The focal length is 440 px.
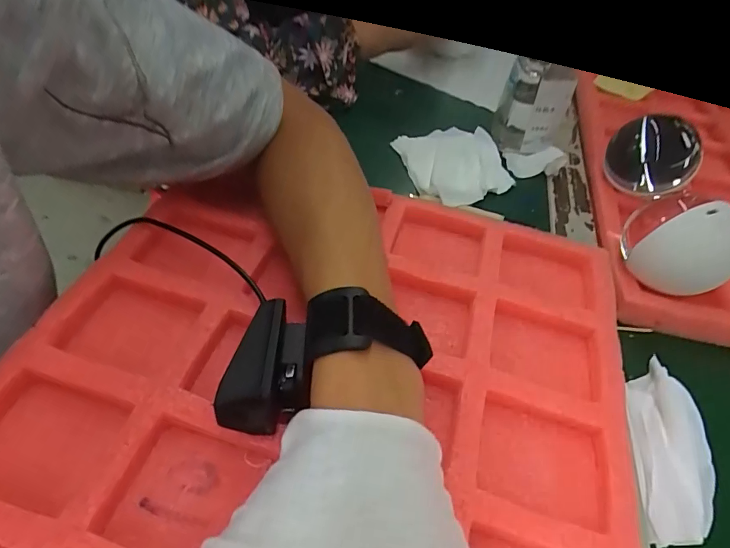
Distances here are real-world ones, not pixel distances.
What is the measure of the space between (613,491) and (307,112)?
0.30 metres

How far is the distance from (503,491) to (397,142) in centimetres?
34.2

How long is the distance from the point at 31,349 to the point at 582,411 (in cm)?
30.1

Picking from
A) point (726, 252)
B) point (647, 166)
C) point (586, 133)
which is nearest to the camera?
point (726, 252)

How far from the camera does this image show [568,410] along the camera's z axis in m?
0.25

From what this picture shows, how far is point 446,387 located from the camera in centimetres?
25.1

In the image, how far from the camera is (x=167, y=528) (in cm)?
20.1

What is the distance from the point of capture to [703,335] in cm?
32.4

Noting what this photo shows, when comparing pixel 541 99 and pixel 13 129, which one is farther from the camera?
pixel 541 99

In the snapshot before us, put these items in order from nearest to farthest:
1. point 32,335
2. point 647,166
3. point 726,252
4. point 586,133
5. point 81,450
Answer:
point 81,450, point 32,335, point 726,252, point 647,166, point 586,133

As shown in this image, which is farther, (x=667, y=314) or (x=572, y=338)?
(x=667, y=314)

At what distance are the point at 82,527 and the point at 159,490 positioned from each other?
33 millimetres

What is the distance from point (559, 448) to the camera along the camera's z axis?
234mm

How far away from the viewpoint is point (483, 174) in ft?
1.59

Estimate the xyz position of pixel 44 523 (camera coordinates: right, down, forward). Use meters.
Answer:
(-0.135, 0.105, 0.187)

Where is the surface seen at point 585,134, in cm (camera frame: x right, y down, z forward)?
(28.7, -18.1, 57.6)

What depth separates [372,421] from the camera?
17.1 cm

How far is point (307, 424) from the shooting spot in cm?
17.7

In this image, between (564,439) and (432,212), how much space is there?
7.05 inches

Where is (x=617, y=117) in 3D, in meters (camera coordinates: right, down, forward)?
(0.316, -0.196, 0.552)

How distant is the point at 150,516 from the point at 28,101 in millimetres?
212

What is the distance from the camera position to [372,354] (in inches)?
7.63

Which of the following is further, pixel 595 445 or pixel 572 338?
pixel 572 338
